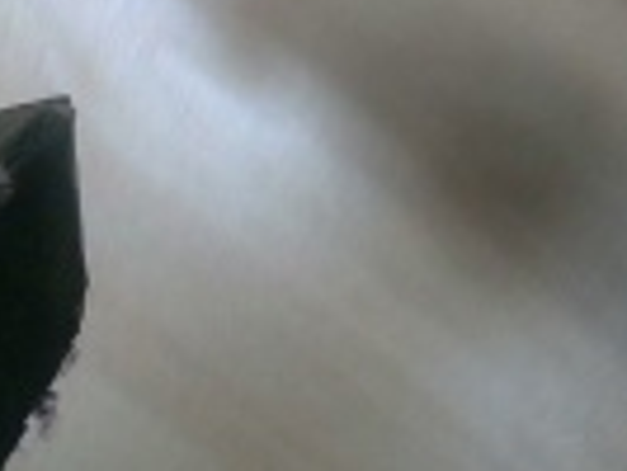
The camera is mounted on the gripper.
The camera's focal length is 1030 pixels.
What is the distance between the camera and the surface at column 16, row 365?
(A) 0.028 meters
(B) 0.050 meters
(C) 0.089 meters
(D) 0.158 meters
(C)
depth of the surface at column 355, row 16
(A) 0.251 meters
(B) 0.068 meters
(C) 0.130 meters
(C)
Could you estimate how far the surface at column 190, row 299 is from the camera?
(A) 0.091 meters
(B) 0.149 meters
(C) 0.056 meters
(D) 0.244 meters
(B)
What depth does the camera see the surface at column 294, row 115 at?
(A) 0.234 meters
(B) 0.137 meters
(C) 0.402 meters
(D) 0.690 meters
(B)
